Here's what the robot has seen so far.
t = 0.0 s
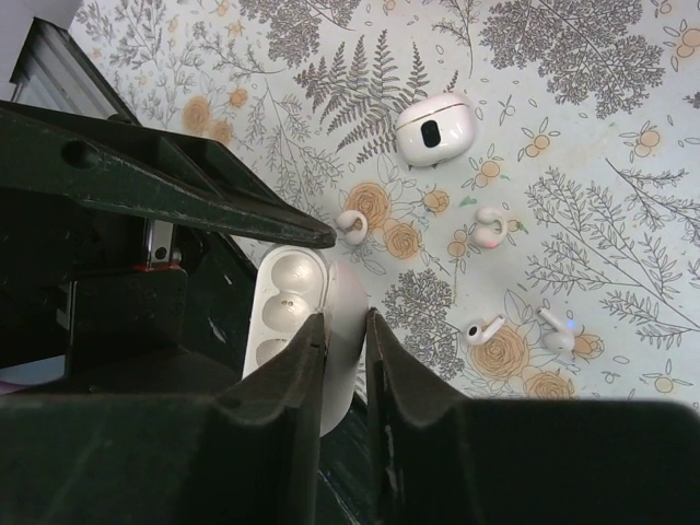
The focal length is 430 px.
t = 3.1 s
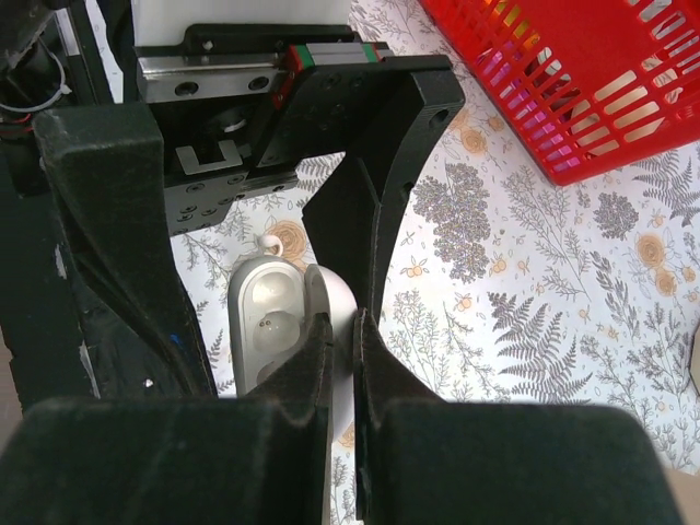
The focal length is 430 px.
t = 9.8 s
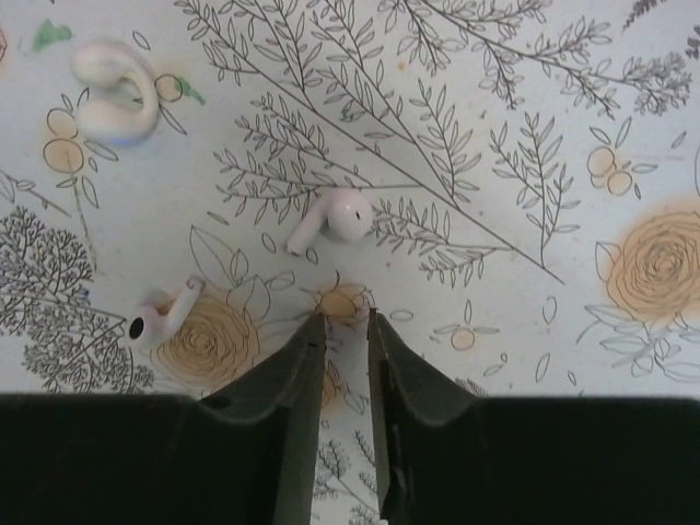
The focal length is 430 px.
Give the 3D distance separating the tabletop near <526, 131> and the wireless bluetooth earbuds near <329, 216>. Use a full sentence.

Going straight from the tabletop near <526, 131> to the wireless bluetooth earbuds near <329, 216> covers 2.7 inches.

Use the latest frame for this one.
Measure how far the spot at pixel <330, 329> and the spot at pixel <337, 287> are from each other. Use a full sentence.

distance from the spot at pixel <330, 329> to the spot at pixel <337, 287> is roughly 0.7 inches

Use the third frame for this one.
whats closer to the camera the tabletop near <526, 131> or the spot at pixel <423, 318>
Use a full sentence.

Looking at the tabletop near <526, 131> and the spot at pixel <423, 318>, the camera sits closer to the tabletop near <526, 131>.

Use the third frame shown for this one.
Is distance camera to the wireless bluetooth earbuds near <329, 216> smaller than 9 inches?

yes

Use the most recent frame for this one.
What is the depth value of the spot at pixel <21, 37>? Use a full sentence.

Along the camera's viewing axis, the spot at pixel <21, 37> is 5.0 inches out.

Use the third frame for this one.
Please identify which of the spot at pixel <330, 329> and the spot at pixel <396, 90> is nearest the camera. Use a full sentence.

Looking at the spot at pixel <330, 329> and the spot at pixel <396, 90>, the camera sits closer to the spot at pixel <396, 90>.

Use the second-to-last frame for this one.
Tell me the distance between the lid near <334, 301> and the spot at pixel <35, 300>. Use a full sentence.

A string stretched from the lid near <334, 301> to the spot at pixel <35, 300> would measure 13.6 inches.

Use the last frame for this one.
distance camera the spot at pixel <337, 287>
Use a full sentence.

The range from the camera to the spot at pixel <337, 287> is 6.1 inches.

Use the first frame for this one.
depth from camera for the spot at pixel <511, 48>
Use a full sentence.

Measured from the camera, the spot at pixel <511, 48> is 11.6 inches away.

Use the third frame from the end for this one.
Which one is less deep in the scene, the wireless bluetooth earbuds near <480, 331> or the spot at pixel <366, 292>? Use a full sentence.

Between the spot at pixel <366, 292> and the wireless bluetooth earbuds near <480, 331>, the nearer to the camera turns out to be the wireless bluetooth earbuds near <480, 331>.

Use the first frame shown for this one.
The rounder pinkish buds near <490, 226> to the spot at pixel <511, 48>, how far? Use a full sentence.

Taking depth into account, the rounder pinkish buds near <490, 226> and the spot at pixel <511, 48> are 4.9 inches apart.

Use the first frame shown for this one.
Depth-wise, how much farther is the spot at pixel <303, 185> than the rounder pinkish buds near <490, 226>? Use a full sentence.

Subtracting the depth of the rounder pinkish buds near <490, 226> from that of the spot at pixel <303, 185> gives 2.9 inches.

